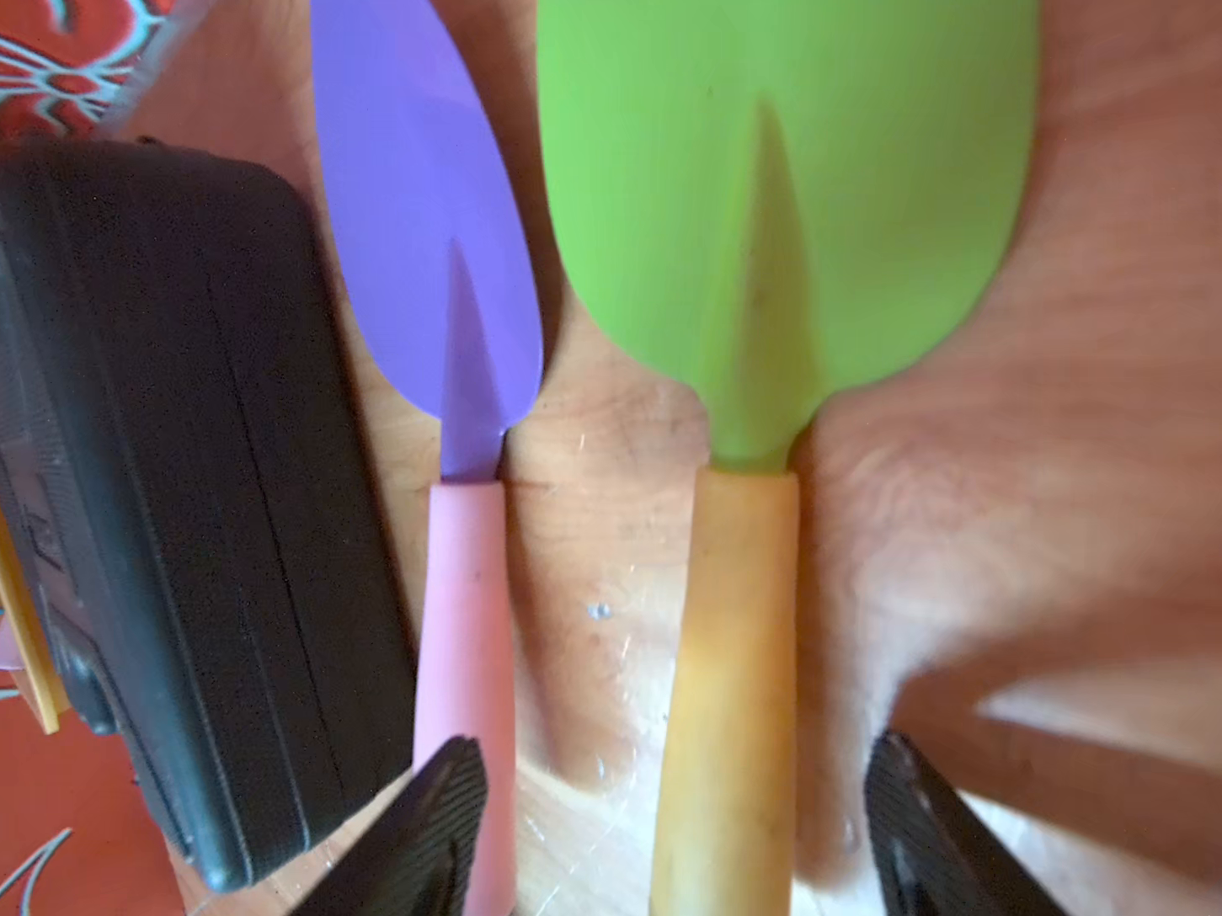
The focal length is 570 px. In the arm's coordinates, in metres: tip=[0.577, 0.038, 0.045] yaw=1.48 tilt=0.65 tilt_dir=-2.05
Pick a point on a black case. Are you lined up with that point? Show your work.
Black case: pixel (146, 476)
Going straight down, the gripper lands at: (679, 767)
Offset right in the image ~ -0.138 m
Offset up in the image ~ 0.031 m
Image right, in the arm's axes = (cos(yaw), sin(yaw)) = (cos(1.48), sin(1.48)) = (0.091, 0.996)
Image up, in the arm's axes = (-sin(yaw), cos(yaw)) = (-0.996, 0.091)
Move = offset right * image right + offset up * image up = -0.138 * (0.091, 0.996) + 0.031 * (-0.996, 0.091) = (-0.043, -0.135) m
Goal = tip + move = (0.577, 0.038) + (-0.043, -0.135) = (0.534, -0.097) m
Distance to move = sqrt((-0.043)**2 + (-0.135)**2) = 0.142 m
Lined up (within 0.02 m)? 0.142 >= 0.02, so no
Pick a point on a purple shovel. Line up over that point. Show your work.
Purple shovel: pixel (418, 213)
Going straight down, the gripper lands at: (679, 767)
Offset right in the image ~ -0.085 m
Offset up in the image ~ 0.090 m
Image right, in the arm's axes = (cos(yaw), sin(yaw)) = (cos(1.48), sin(1.48)) = (0.091, 0.996)
Image up, in the arm's axes = (-sin(yaw), cos(yaw)) = (-0.996, 0.091)
Move = offset right * image right + offset up * image up = -0.085 * (0.091, 0.996) + 0.090 * (-0.996, 0.091) = (-0.097, -0.076) m
Goal = tip + move = (0.577, 0.038) + (-0.097, -0.076) = (0.480, -0.038) m
Distance to move = sqrt((-0.097)**2 + (-0.076)**2) = 0.123 m
Lined up to begin with (within 0.02 m)? 0.123 >= 0.02, so no
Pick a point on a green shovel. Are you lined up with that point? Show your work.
Green shovel: pixel (778, 171)
Going straight down, the gripper lands at: (679, 767)
Offset right in the image ~ 0.005 m
Offset up in the image ~ 0.090 m
Image right, in the arm's axes = (cos(yaw), sin(yaw)) = (cos(1.48), sin(1.48)) = (0.091, 0.996)
Image up, in the arm's axes = (-sin(yaw), cos(yaw)) = (-0.996, 0.091)
Move = offset right * image right + offset up * image up = 0.005 * (0.091, 0.996) + 0.090 * (-0.996, 0.091) = (-0.089, 0.013) m
Goal = tip + move = (0.577, 0.038) + (-0.089, 0.013) = (0.488, 0.051) m
Distance to move = sqrt((-0.089)**2 + 0.013**2) = 0.090 m
Lined up (within 0.02 m)? 0.090 >= 0.02, so no
